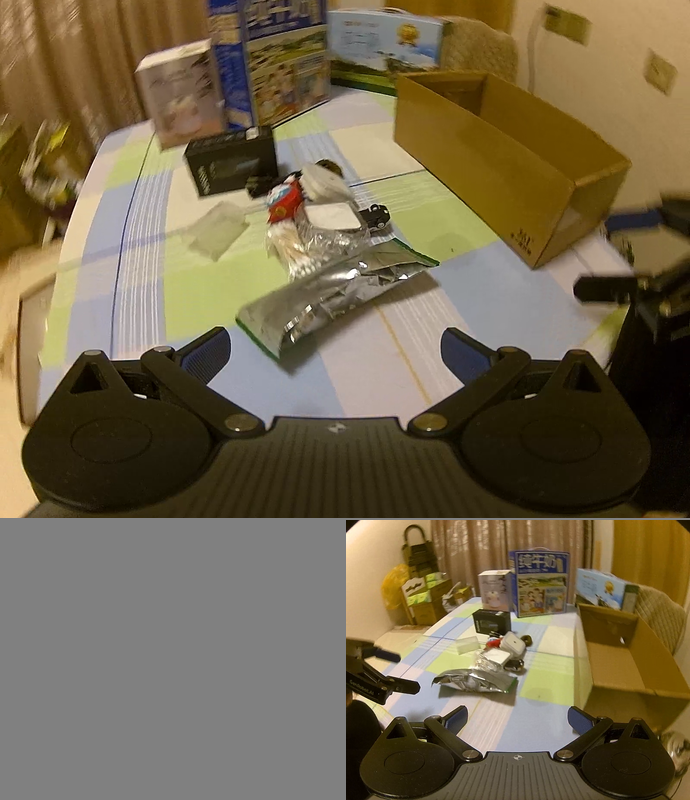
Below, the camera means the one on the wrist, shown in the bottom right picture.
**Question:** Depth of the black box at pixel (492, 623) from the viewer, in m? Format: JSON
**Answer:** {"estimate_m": 0.510}

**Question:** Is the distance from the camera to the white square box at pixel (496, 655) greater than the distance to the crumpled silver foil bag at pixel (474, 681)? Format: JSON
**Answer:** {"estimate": true}

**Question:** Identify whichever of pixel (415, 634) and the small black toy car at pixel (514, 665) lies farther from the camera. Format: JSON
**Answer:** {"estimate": "pixel (415, 634)"}

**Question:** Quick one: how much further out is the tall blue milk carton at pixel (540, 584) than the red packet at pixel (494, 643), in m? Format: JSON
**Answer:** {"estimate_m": 0.118}

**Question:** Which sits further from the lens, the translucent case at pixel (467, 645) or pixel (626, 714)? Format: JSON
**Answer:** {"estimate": "translucent case at pixel (467, 645)"}

